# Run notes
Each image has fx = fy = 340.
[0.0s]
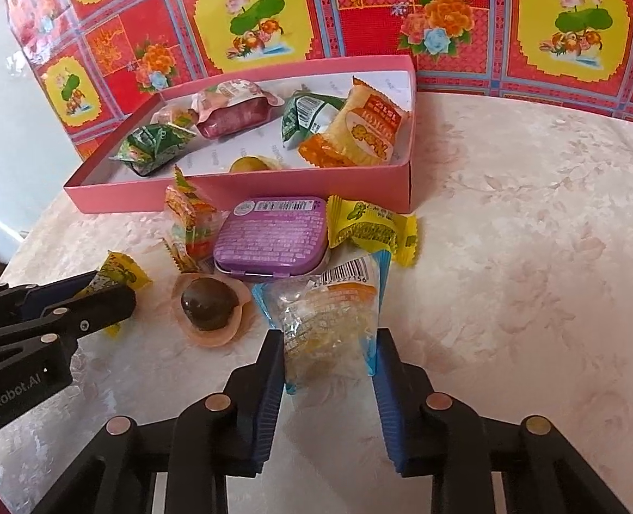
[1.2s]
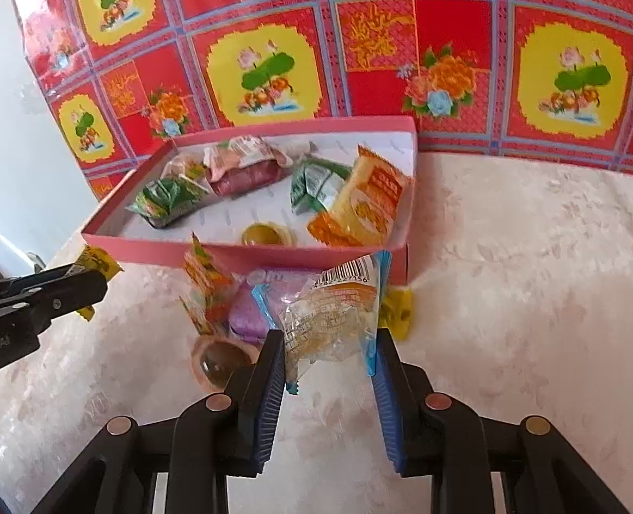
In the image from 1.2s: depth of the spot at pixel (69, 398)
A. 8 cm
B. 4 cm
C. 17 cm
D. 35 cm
C.
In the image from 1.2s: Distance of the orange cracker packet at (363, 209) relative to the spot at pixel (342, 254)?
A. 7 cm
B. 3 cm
B.
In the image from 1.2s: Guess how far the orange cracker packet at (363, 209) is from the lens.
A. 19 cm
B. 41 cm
A.
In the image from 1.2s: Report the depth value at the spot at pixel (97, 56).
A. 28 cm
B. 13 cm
A.
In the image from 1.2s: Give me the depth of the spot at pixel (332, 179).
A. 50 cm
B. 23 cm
B.
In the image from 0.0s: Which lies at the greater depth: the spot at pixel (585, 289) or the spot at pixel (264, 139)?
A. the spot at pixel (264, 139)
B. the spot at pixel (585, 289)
A.
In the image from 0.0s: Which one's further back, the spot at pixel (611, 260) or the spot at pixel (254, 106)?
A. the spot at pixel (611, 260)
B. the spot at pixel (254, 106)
B.
